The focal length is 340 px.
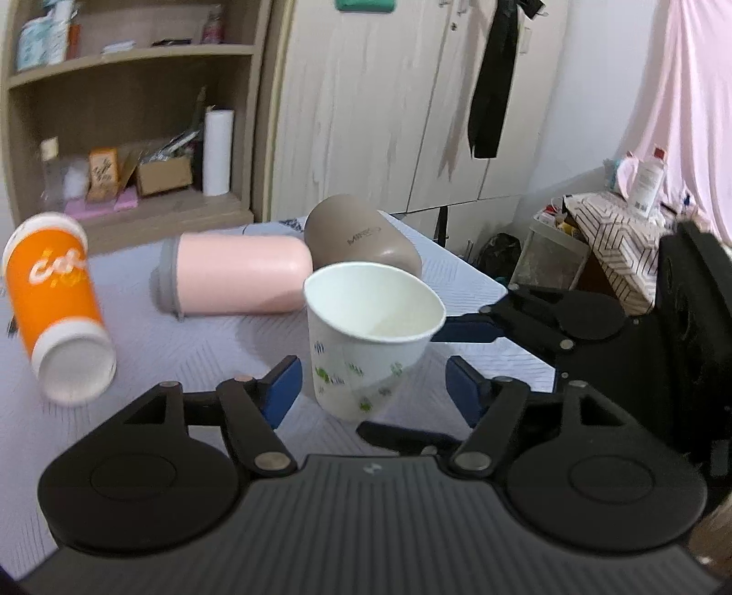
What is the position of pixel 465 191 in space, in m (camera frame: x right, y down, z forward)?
(0.298, -0.281, 1.009)

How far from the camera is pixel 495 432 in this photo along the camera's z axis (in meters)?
0.07

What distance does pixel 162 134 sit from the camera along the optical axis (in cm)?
65.5

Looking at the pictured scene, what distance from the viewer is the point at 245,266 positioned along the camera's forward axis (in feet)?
0.76

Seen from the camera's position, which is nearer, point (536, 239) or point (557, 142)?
point (536, 239)

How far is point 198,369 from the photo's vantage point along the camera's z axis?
20.3cm

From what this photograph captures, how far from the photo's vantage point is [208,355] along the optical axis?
0.21 metres

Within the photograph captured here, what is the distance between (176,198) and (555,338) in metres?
0.69

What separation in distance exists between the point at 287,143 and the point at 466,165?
578 mm

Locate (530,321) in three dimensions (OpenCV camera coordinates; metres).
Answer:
(0.089, 0.022, 0.174)

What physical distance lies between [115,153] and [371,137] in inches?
22.52

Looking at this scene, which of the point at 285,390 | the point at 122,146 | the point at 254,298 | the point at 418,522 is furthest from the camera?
the point at 122,146

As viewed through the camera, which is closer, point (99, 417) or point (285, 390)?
point (285, 390)

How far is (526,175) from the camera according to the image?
49.42 inches

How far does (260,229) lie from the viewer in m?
0.37

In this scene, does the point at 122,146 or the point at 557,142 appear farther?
the point at 557,142

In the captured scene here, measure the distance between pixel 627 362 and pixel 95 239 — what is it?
26.70 inches

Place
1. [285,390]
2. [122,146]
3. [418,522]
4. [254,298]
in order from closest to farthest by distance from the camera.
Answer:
[418,522] < [285,390] < [254,298] < [122,146]

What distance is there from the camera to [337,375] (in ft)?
0.56

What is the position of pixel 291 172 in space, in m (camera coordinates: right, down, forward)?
(-0.147, -0.205, 0.605)

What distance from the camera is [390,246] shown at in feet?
0.82

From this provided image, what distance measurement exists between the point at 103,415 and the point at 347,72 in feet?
2.06

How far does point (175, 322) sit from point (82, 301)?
0.276 ft
